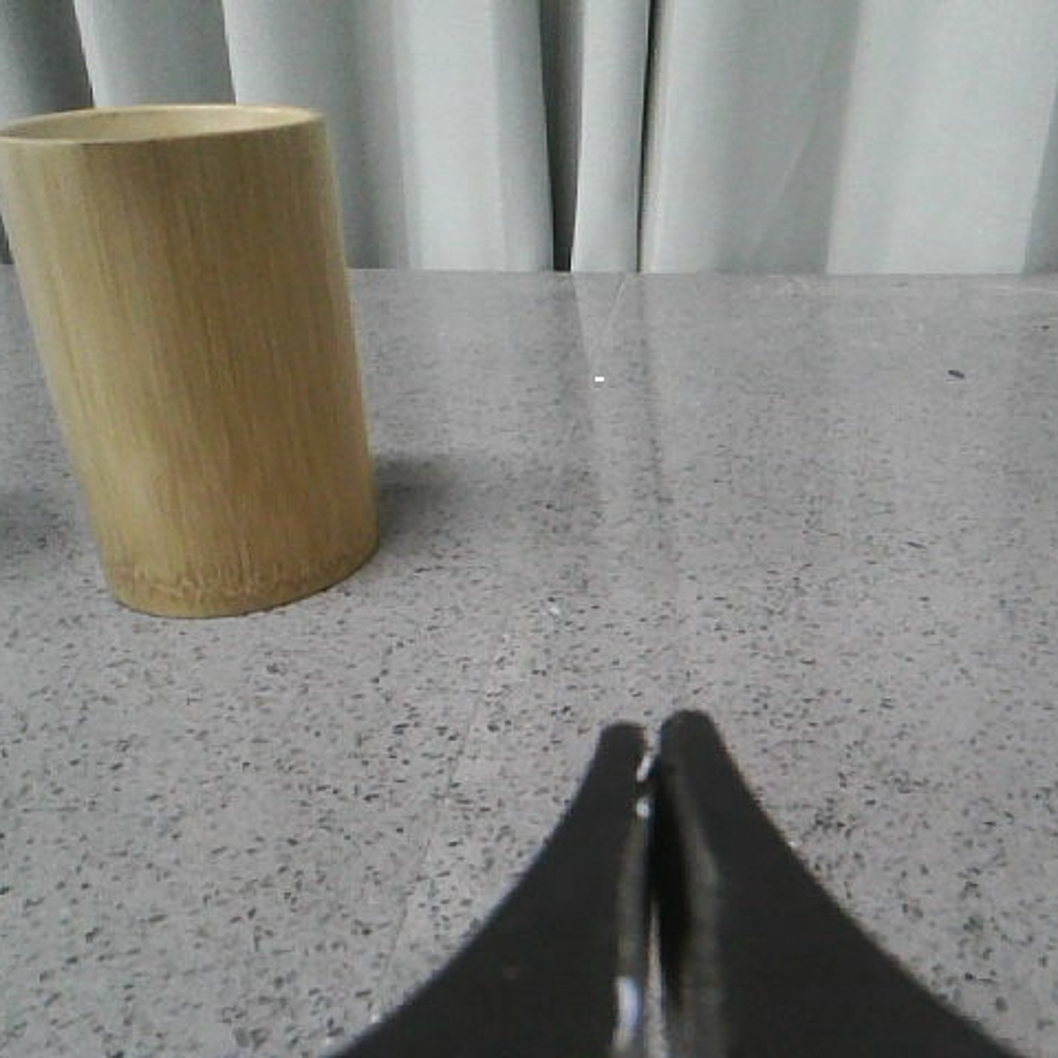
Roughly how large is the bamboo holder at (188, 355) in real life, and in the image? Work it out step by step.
Real size ≈ 14.8 cm
Opposite edges: (151, 105), (236, 616)
Size in pixels = √((236 − 151)² + (616 − 105)²) = 518 px
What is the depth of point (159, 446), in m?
0.278
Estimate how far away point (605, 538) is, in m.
0.349
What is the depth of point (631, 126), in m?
0.641
